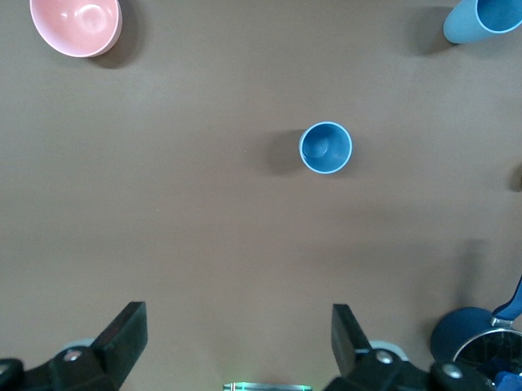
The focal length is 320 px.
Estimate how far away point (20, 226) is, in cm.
61.6
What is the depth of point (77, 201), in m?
0.605
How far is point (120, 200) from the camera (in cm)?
60.4
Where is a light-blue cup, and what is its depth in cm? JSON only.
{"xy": [325, 144], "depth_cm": 57.6}
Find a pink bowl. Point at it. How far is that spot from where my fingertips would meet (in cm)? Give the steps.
Where the fingertips would meet: at (242, 311), depth ≈ 16.4 cm
Pink bowl: at (78, 28), depth ≈ 52.7 cm
Ahead = object depth − fingertip depth = 52.7 − 16.4 = 36.3 cm
Right of the fingertips ≈ -30.0 cm
Down from the fingertips ≈ -34.5 cm
Straight-line distance = √(ahead² + right² + down²) = √(36.3² + (-30.0)² + (-34.5)²) = 58.4 cm
